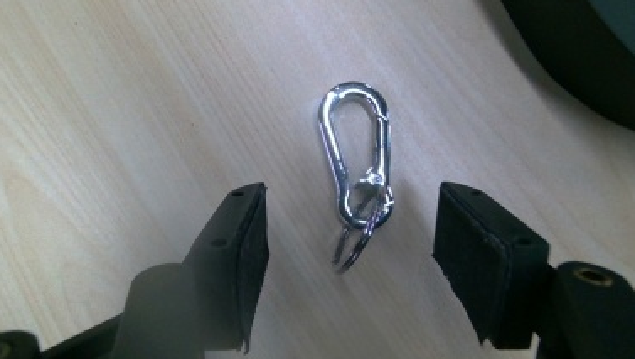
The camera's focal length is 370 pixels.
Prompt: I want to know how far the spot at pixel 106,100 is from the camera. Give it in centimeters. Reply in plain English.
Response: The camera is 12.8 cm from the spot at pixel 106,100.

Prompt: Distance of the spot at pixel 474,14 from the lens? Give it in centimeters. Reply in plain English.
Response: The depth is 12.5 cm.

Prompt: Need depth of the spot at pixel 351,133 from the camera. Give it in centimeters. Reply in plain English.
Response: Estimated at 12.6 cm.

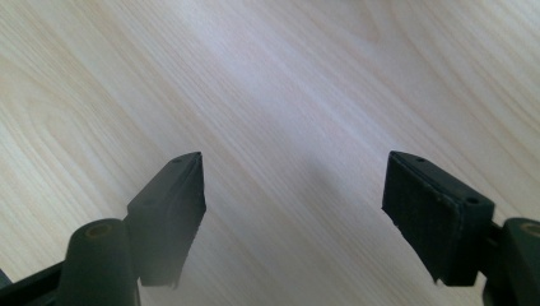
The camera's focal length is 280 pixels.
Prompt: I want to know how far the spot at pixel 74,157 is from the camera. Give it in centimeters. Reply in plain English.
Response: The camera is 15.4 cm from the spot at pixel 74,157.

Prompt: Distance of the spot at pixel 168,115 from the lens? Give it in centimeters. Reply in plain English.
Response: The depth is 15.4 cm.

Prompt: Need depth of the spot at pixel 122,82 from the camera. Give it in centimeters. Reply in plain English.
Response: Estimated at 15.5 cm.

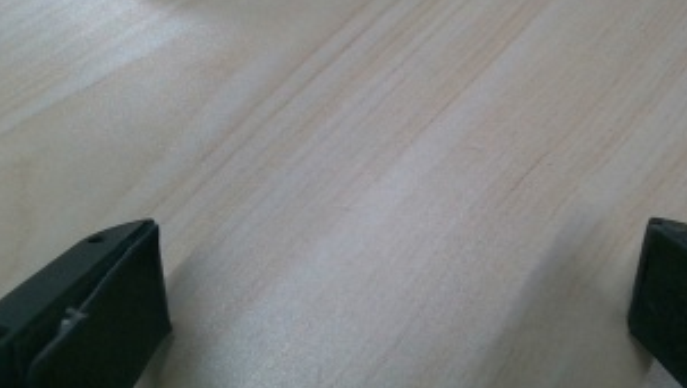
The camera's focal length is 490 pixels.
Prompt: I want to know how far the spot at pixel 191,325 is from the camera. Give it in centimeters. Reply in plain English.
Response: The camera is 10.5 cm from the spot at pixel 191,325.

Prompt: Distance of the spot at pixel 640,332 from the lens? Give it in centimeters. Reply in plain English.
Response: The depth is 9.7 cm.

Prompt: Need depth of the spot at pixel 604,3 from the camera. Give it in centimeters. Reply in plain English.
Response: Estimated at 14.3 cm.

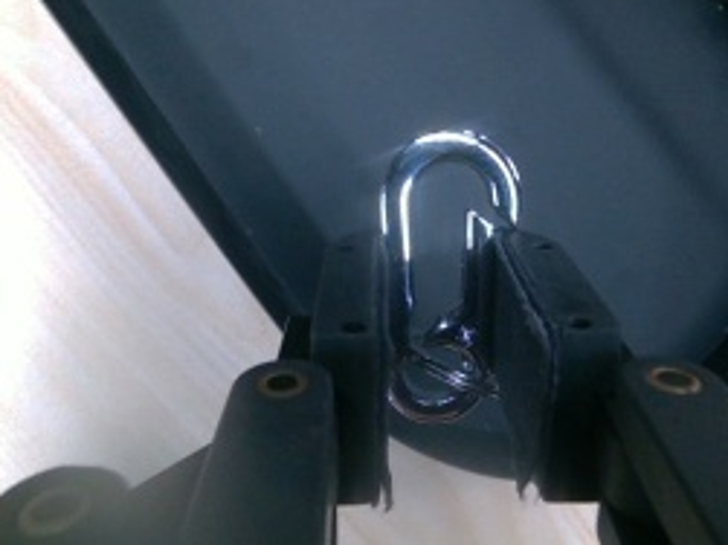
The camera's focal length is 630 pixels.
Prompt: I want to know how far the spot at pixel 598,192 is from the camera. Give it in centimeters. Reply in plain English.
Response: The camera is 17.8 cm from the spot at pixel 598,192.

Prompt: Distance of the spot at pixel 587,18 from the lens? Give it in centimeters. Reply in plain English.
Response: The depth is 17.3 cm.

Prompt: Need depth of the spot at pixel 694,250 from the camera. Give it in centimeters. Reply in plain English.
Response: Estimated at 18.0 cm.

